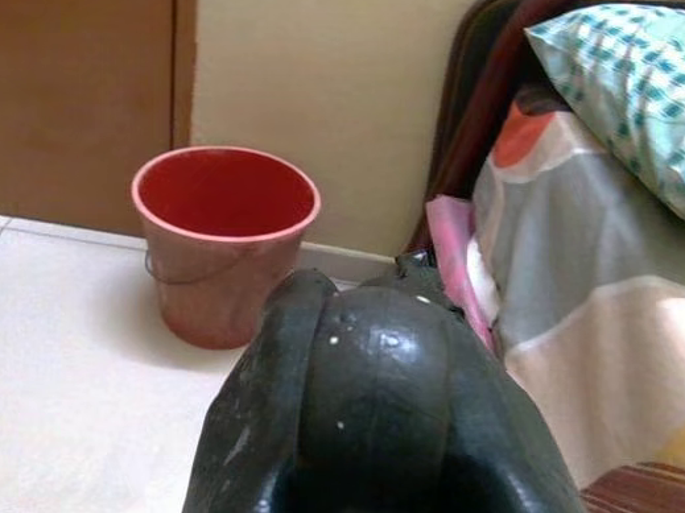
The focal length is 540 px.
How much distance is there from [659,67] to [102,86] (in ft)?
2.68

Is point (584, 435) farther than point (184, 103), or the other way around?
point (184, 103)

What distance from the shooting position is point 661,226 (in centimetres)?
49.8

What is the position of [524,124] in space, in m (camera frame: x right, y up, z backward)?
(0.238, 0.173, -0.717)

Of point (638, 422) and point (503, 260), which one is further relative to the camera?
point (503, 260)

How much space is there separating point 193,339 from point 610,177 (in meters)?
0.69

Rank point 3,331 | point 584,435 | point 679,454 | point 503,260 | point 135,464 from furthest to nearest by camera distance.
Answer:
point 3,331, point 135,464, point 503,260, point 584,435, point 679,454

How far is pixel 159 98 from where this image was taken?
36.28 inches

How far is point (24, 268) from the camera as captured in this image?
0.98 meters

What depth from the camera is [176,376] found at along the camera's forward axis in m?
0.89

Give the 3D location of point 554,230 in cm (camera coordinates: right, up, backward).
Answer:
(23.2, 2.9, -59.9)

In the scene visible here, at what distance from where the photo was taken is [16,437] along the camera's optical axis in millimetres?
761

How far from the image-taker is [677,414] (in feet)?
1.31

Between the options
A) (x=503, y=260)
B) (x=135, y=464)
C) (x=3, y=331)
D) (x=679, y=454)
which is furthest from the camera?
(x=3, y=331)

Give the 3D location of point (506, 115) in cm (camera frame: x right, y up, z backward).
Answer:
(24.0, 20.7, -80.0)

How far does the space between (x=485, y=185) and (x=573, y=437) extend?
0.41 metres

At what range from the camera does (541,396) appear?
21.45 inches

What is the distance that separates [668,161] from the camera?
45.5cm

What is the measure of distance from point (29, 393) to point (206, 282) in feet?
1.07

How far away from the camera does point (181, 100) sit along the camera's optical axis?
92.4 cm

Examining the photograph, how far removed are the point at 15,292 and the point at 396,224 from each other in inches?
28.57

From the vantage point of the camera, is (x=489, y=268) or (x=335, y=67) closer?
(x=489, y=268)

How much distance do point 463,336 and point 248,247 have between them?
2.436 feet
